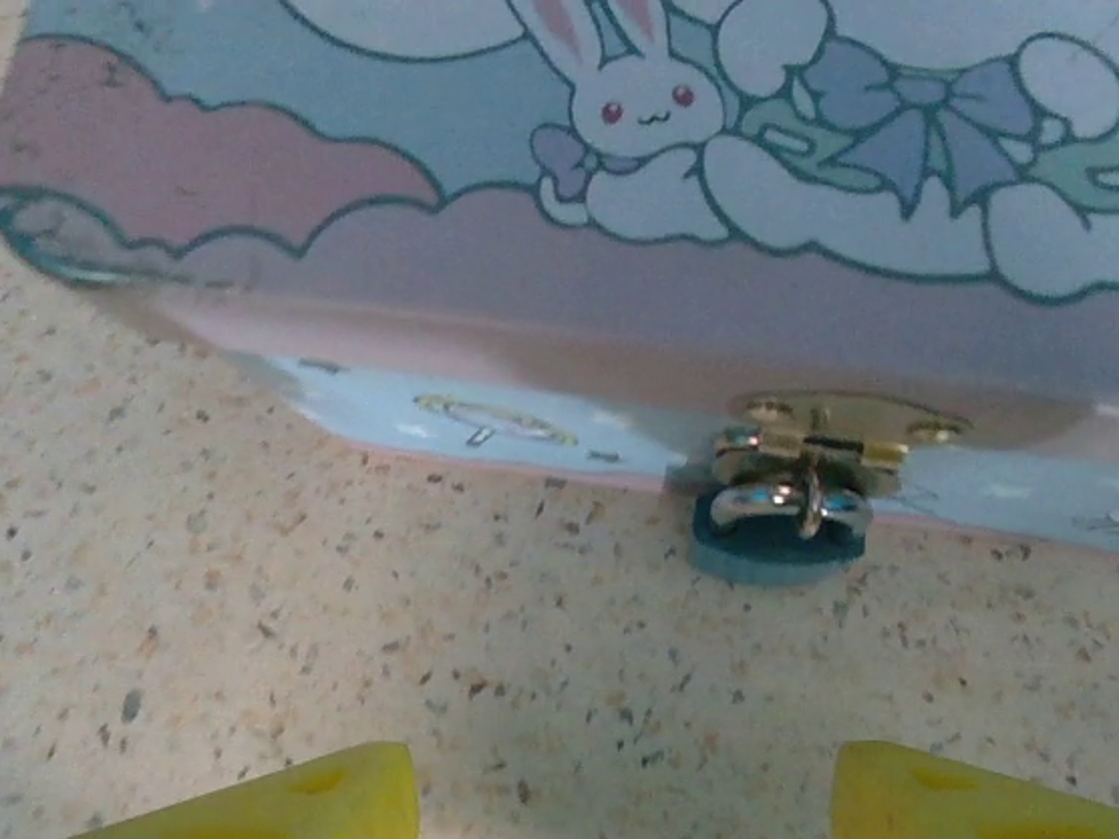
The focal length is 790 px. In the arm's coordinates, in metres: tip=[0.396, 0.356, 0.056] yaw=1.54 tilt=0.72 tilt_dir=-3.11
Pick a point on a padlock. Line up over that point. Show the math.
Padlock: at (779, 528)
Going straight down, the gripper lands at: (634, 758)
Gap right in the image: about 0.021 m
Gap up in the image: about 0.033 m
Image right, in the arm's axes = (cos(yaw), sin(yaw)) = (cos(1.54), sin(1.54)) = (0.031, 1.000)
Image up, in the arm's axes = (-sin(yaw), cos(yaw)) = (-1.000, 0.031)
Move = gap right * image right + gap up * image up = 0.021 * (0.031, 1.000) + 0.033 * (-1.000, 0.031) = (-0.032, 0.022) m
Goal = tip + move = (0.396, 0.356) + (-0.032, 0.022) = (0.364, 0.378) m
Length of the move = sqrt((-0.032)^2 + 0.022^2) = 0.039 m
Lined up before moving (within 0.02 m)? 0.039 >= 0.02, so no
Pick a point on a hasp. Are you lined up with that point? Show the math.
Hasp: at (830, 431)
Going straight down, the gripper lands at: (634, 758)
Gap right in the image: about 0.023 m
Gap up in the image: about 0.037 m
Image right, in the arm's axes = (cos(yaw), sin(yaw)) = (cos(1.54), sin(1.54)) = (0.031, 1.000)
Image up, in the arm's axes = (-sin(yaw), cos(yaw)) = (-1.000, 0.031)
Move = gap right * image right + gap up * image up = 0.023 * (0.031, 1.000) + 0.037 * (-1.000, 0.031) = (-0.036, 0.024) m
Goal = tip + move = (0.396, 0.356) + (-0.036, 0.024) = (0.360, 0.380) m
Length of the move = sqrt((-0.036)^2 + 0.024^2) = 0.043 m
Lined up (within 0.02 m)? 0.043 >= 0.02, so no
